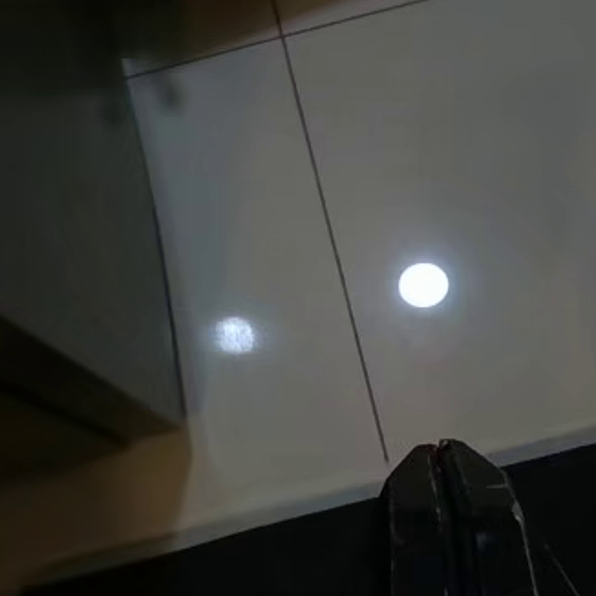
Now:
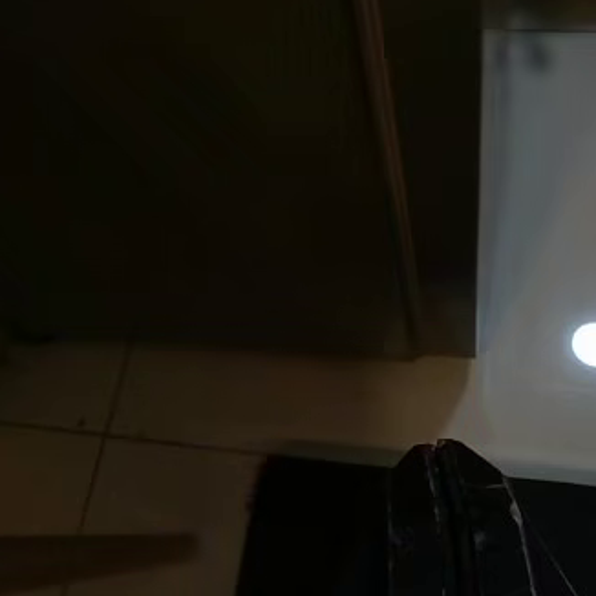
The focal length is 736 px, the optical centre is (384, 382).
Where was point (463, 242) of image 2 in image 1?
[63, 368]
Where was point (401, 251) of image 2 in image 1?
[12, 392]
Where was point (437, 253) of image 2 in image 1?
[50, 381]
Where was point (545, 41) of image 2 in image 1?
[172, 77]
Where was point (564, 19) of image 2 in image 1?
[182, 48]
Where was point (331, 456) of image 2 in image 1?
[85, 568]
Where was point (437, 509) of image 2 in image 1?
on the gripper
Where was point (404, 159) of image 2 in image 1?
out of view
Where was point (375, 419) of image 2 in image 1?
[116, 516]
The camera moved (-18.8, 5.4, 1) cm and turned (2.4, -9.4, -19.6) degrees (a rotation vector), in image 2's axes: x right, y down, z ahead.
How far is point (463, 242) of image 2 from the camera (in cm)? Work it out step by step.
In image 1: (63, 368)
Lens distortion: small
With the camera's turn undone = (63, 368) rotated by (-2.4, 9.4, 19.6) degrees = (213, 317)
Shift in x = 213 - 463 = -250 px
Pixels from centre = 213 - 384 = -171 px
Depth = (focal length * move right - pixels from centre * move ahead) / shift = (736 * (-18.8) - (-171) * 1) / (-250) = (-13836.8 - (-171)) / (-250) = -13665.8 / (-250) = 54.7 cm
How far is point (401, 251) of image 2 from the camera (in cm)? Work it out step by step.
In image 1: (12, 392)
Lens distortion: small
With the camera's turn undone = (12, 392) rotated by (-2.4, 9.4, 19.6) degrees = (163, 323)
Shift in x = 163 - 401 = -238 px
Pixels from centre = 163 - 384 = -221 px
Depth = (focal length * move right - pixels from centre * move ahead) / shift = (736 * (-18.8) - (-221) * 1) / (-238) = (-13836.8 - (-221)) / (-238) = -13615.8 / (-238) = 57.2 cm
